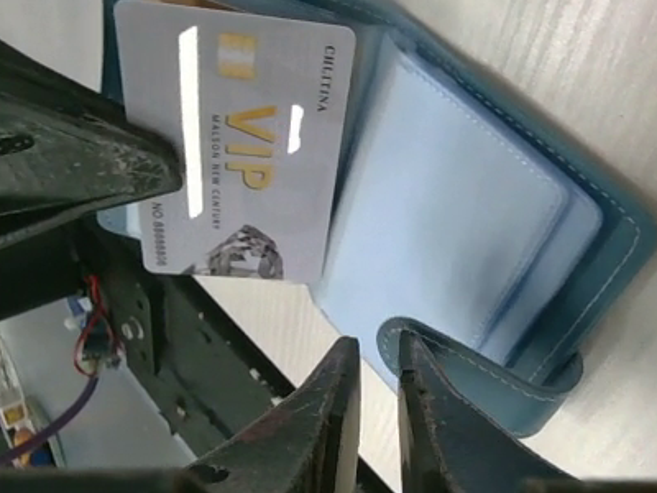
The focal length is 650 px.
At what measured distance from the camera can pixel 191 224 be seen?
19.2 centimetres

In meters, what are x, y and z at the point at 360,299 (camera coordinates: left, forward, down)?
(-0.010, 0.197, 0.016)

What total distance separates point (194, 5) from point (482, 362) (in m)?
0.109

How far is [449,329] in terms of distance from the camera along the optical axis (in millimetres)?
171

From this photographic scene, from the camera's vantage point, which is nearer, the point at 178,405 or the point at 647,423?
the point at 647,423

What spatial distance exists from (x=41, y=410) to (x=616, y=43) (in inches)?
30.76

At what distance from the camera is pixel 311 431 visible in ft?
0.294

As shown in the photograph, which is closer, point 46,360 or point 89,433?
point 89,433

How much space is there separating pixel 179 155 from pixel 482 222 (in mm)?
82

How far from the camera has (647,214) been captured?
0.408ft

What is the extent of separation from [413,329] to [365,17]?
0.077m

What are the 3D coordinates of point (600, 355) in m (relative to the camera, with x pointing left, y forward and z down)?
(-0.064, 0.145, 0.026)

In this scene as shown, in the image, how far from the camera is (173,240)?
0.195 meters

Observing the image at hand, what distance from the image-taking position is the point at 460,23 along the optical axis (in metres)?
0.147

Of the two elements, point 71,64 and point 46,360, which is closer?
point 71,64

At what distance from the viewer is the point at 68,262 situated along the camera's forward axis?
0.394 meters

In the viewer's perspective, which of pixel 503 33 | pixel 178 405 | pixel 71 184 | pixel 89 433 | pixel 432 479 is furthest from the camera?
pixel 89 433

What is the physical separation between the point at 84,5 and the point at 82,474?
0.313 meters

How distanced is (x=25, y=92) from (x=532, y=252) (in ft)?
0.406

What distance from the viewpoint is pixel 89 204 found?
177 millimetres

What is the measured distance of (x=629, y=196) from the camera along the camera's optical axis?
0.126m

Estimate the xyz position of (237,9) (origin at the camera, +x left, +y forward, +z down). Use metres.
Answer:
(0.022, 0.159, -0.057)

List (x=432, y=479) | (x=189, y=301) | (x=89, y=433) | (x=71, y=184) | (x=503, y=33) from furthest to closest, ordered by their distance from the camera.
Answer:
1. (x=89, y=433)
2. (x=189, y=301)
3. (x=71, y=184)
4. (x=503, y=33)
5. (x=432, y=479)
